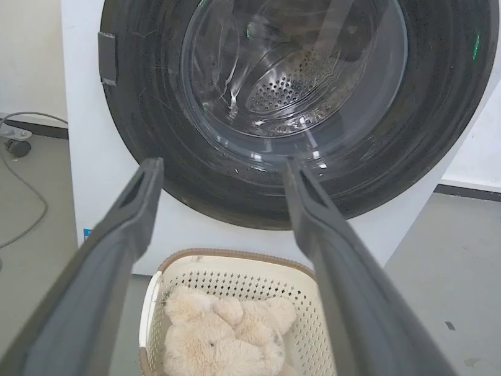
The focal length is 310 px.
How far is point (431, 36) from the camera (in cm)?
38.4
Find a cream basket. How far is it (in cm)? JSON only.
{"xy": [229, 273], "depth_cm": 57.6}
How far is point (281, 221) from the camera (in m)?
0.510
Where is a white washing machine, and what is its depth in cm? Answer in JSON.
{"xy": [296, 45], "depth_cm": 45.2}
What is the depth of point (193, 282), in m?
0.560
